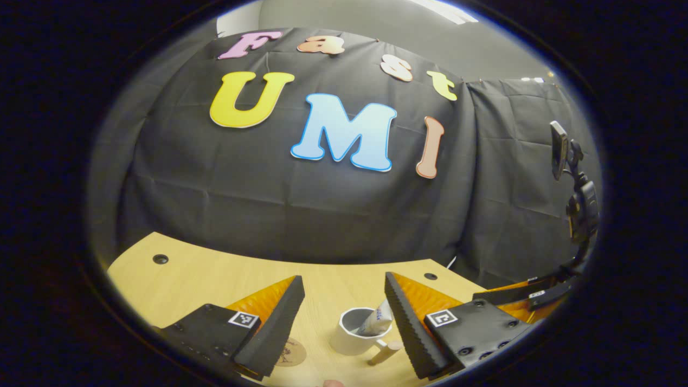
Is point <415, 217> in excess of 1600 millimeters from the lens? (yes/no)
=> no
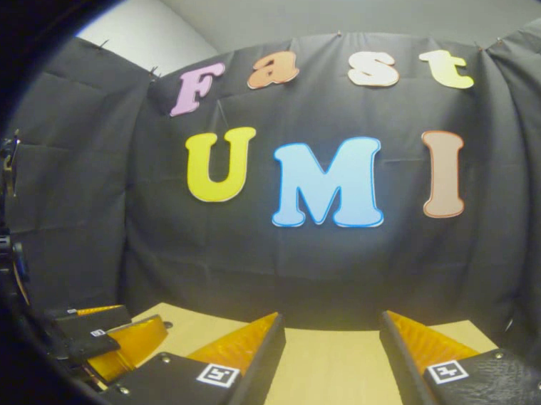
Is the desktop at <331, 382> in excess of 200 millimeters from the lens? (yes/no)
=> yes
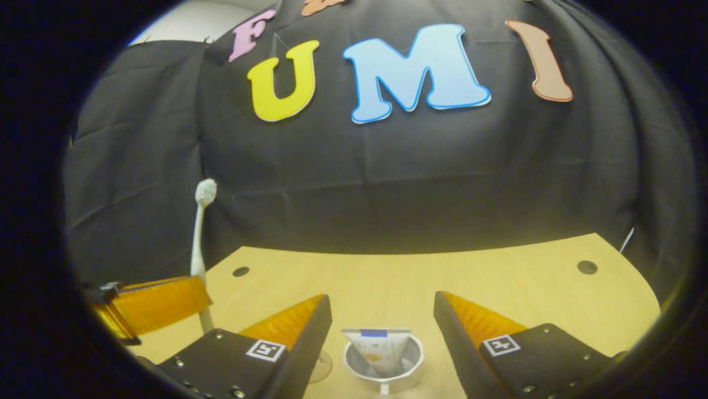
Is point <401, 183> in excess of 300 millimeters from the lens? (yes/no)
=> yes
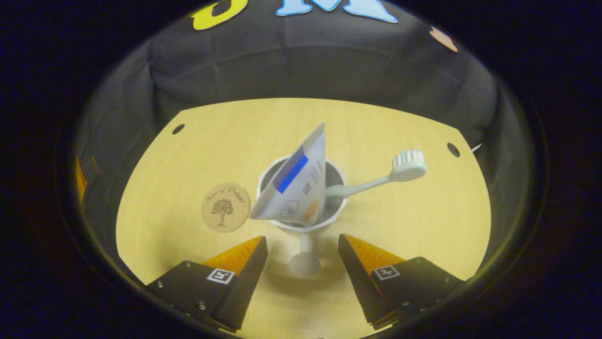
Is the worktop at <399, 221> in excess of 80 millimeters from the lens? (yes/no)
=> yes
